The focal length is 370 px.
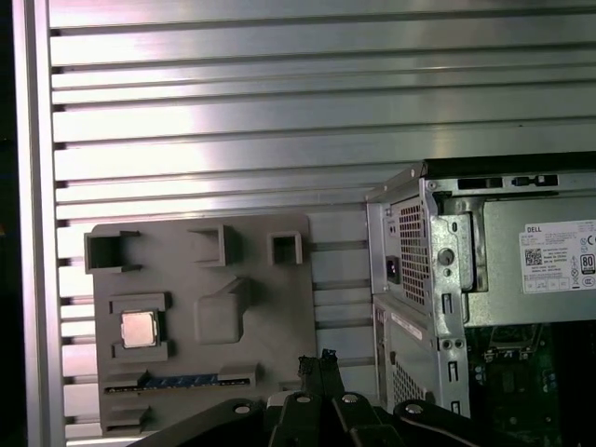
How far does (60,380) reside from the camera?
0.369 m

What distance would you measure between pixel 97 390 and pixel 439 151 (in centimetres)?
42.9

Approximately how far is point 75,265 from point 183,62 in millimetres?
238

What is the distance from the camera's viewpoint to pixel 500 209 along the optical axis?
0.730ft

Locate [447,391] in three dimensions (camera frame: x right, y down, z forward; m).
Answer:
(0.084, 0.092, 0.205)

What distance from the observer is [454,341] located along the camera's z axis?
20.7cm

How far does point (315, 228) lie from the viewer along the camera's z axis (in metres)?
0.379

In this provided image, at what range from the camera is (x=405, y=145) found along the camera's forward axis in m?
0.385

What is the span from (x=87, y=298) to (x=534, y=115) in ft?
1.661

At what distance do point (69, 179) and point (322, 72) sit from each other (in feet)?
0.937

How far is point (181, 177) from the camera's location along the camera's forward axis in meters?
0.379

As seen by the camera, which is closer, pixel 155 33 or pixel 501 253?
pixel 501 253

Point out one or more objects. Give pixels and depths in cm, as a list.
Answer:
- cpu [139, 329]: 35.3 cm
- grey holder block [271, 317]: 37.0 cm

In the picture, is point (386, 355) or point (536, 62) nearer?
point (386, 355)

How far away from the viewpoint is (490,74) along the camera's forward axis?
0.390 meters

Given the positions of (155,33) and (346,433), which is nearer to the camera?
(346,433)

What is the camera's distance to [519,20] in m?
0.392

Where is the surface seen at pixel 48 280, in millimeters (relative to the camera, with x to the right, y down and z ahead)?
(-254, 54, 371)
